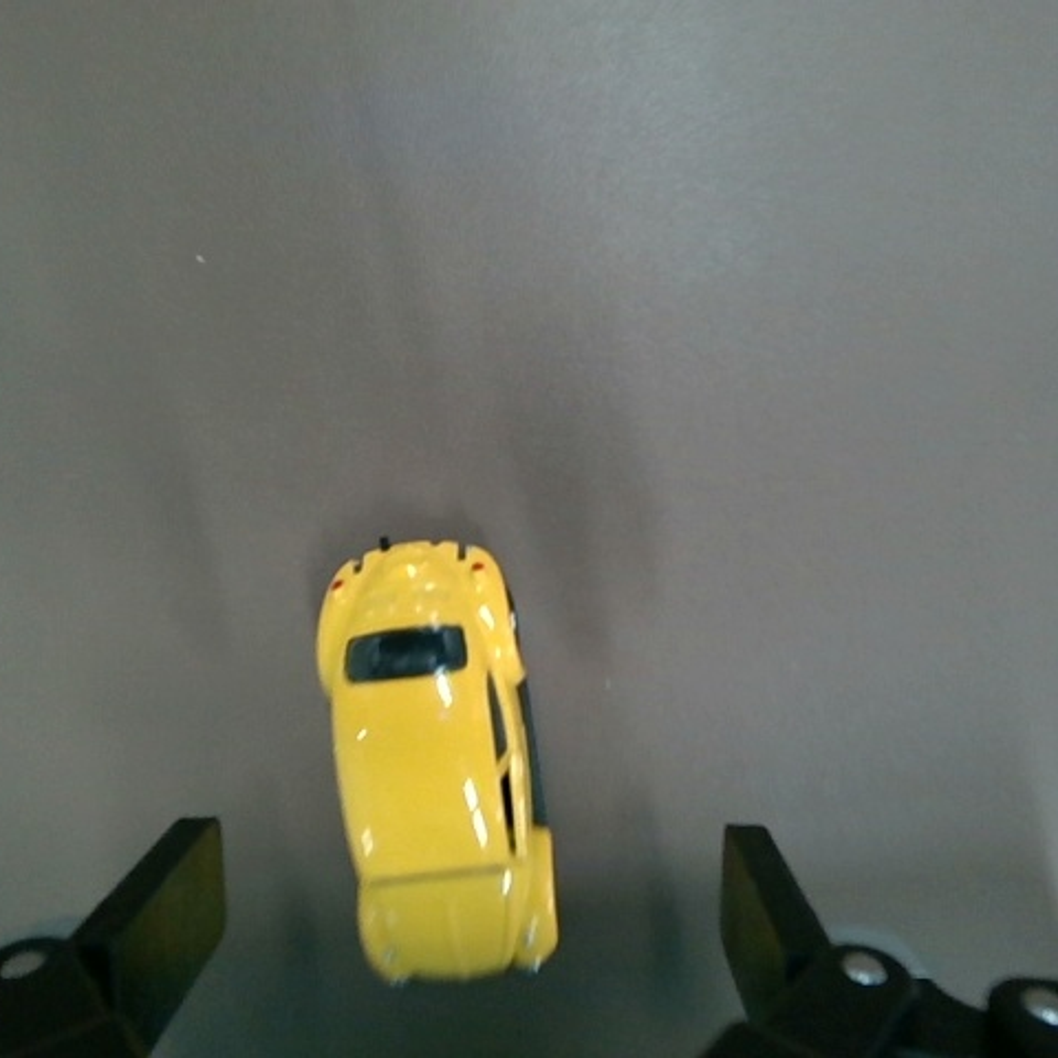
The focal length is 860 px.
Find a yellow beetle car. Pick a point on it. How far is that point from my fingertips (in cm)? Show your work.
Where the fingertips would meet: pixel (479, 843), depth ≈ 16.4 cm
Yellow beetle car: pixel (422, 671), depth ≈ 18.4 cm
Forward = object depth - fingertip depth = 18.4 - 16.4 = 2.0 cm
Right of the fingertips ≈ -1.4 cm
Down from the fingertips ≈ -3.0 cm
Straight-line distance = sqrt(forward^2 + right^2 + down^2) = sqrt(2.0^2 + (-1.4)^2 + (-3.0)^2) = 3.9 cm
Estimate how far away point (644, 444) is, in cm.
20.1
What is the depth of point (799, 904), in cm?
11.9
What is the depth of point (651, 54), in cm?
19.1
